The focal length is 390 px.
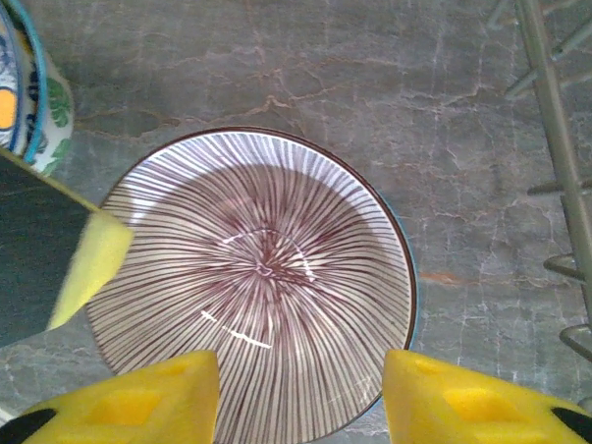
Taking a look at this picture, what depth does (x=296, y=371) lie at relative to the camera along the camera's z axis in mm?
158

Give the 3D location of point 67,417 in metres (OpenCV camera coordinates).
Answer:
(-0.037, 0.032, 0.061)

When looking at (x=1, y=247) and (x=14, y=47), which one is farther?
(x=14, y=47)

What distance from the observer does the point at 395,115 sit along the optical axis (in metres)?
0.196

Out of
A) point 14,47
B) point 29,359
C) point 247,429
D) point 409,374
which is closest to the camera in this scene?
point 409,374

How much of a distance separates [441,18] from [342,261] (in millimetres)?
134

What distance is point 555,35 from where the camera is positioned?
18.0cm

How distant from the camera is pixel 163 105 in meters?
0.222

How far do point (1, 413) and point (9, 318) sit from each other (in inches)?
8.61

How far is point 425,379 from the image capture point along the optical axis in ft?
0.241

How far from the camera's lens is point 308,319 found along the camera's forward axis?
16.8 cm

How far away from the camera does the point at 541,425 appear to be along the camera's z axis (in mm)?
58

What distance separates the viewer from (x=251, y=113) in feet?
0.693

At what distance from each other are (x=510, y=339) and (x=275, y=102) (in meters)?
0.171

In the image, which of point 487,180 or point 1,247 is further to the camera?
point 487,180

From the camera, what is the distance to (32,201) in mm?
88

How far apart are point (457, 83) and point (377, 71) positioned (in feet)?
0.133

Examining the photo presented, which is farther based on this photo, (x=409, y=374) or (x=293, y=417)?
(x=293, y=417)

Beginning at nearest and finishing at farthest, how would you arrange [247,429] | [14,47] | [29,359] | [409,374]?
1. [409,374]
2. [247,429]
3. [14,47]
4. [29,359]

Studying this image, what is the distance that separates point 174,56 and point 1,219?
0.166m

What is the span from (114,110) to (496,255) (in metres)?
0.227

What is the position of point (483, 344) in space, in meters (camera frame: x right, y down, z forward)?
(0.093, 0.061, 0.189)

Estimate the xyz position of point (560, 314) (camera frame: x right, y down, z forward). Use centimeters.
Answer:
(12.7, 4.5, 18.1)
